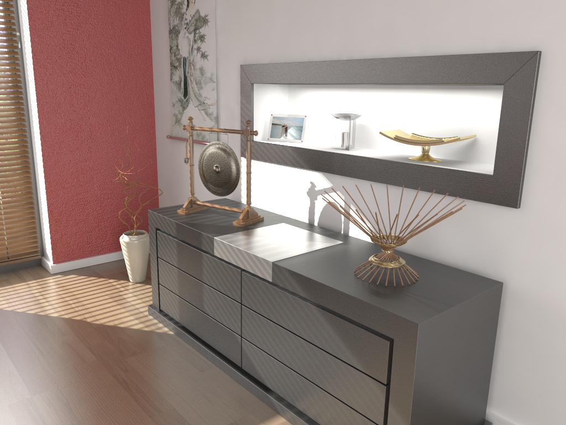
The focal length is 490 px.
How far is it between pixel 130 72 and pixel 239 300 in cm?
212

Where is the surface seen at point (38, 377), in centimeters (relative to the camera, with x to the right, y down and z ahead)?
(-107, 72, 215)

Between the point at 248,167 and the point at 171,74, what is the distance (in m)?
1.35

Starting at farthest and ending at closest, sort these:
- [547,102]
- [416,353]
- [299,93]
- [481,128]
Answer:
[299,93], [481,128], [547,102], [416,353]

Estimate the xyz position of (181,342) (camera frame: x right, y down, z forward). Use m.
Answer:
(-0.51, 0.65, 2.46)

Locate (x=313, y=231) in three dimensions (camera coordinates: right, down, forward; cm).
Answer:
(14, 9, 228)

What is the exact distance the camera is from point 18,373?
85.4 inches

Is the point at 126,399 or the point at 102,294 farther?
the point at 102,294

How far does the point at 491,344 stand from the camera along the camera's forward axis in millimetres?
1725

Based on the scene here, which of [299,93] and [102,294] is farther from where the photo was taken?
[102,294]

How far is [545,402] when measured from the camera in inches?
67.0

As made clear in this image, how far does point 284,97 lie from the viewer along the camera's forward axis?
2.83 metres

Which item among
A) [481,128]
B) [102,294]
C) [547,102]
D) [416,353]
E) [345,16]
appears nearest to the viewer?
[416,353]

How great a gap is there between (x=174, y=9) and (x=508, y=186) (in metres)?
2.42

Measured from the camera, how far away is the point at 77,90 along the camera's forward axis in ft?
10.6

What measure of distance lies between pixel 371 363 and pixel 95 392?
47.7 inches

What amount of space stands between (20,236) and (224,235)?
1.92 metres

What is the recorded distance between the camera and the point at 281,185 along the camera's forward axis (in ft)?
8.61

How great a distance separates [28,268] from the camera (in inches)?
135

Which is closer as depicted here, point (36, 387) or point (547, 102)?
point (547, 102)

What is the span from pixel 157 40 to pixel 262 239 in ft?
6.61

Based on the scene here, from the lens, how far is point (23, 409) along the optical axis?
1.93 meters

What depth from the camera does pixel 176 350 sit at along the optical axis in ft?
7.85
